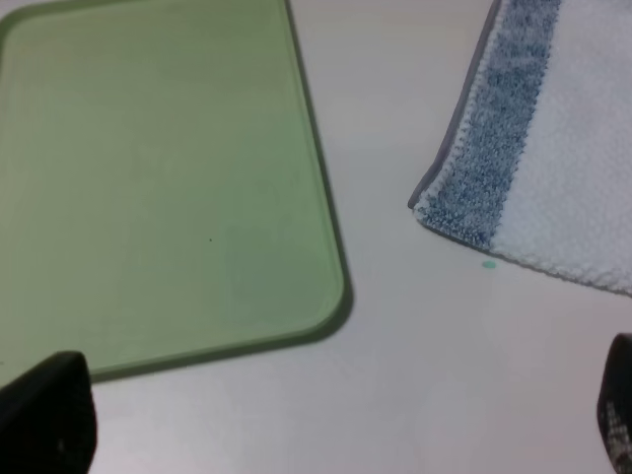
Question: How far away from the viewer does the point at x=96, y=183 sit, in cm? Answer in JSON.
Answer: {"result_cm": 46.0}

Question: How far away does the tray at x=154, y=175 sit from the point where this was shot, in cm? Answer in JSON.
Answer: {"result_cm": 46.0}

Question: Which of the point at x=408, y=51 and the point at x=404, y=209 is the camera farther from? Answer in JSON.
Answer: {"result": "point at x=408, y=51"}

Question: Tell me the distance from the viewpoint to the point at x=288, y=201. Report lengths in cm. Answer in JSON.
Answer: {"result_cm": 43.7}

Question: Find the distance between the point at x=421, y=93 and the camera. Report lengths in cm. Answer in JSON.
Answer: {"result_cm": 48.3}

